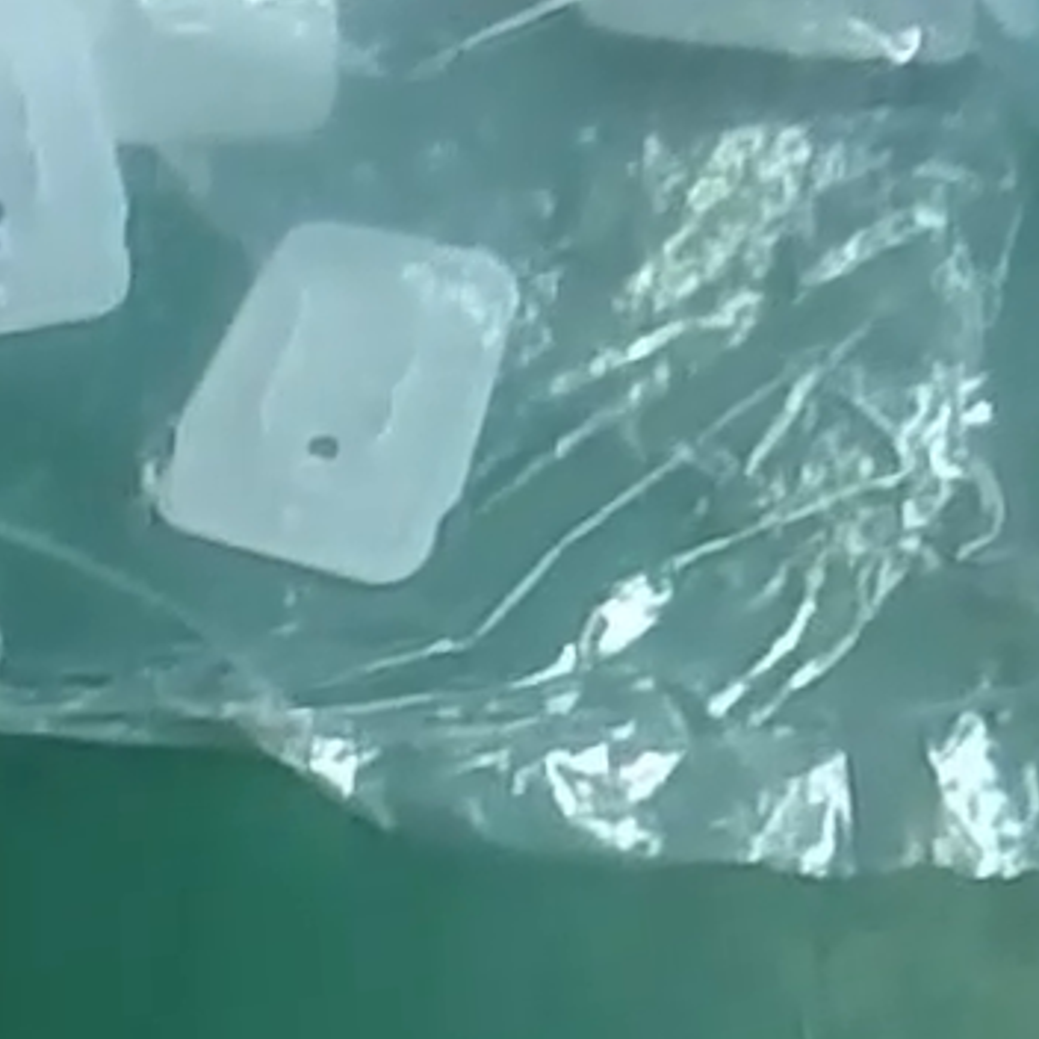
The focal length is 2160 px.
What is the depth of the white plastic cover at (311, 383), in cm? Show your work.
Opposite edges: (389, 229), (284, 564)
Real size: about 5.6 cm
Apparent size = sqrt((389 - 284)^2 + (564 - 229)^2) = 351 px
Distance from the camera = focal length * real size / apparent size = 2160 * 5.6 / 351 = 34.5 cm
